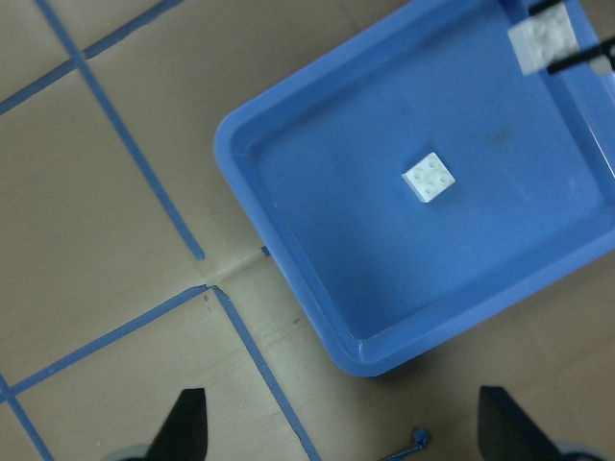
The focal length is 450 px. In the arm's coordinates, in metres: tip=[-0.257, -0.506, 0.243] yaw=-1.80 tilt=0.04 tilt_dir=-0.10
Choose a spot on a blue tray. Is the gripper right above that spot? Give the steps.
Blue tray: pixel (391, 273)
Going straight down, the gripper lands at: (327, 273)
Error right in the picture: about 0.061 m
Error up in the picture: about -0.001 m
Picture right, in the arm's axes = (cos(yaw), sin(yaw)) = (cos(-1.80), sin(-1.80)) = (-0.227, -0.974)
Picture up, in the arm's axes = (-sin(yaw), cos(yaw)) = (0.974, -0.227)
Move = error right * picture right + error up * picture up = 0.061 * (-0.227, -0.974) + (-0.001) * (0.974, -0.227) = (-0.015, -0.059) m
New position = tip + move = (-0.257, -0.506) + (-0.015, -0.059) = (-0.272, -0.565) m
Length of the move = sqrt((-0.015)^2 + (-0.059)^2) = 0.061 m
Lined up (within 0.02 m)? 0.061 >= 0.02, so no
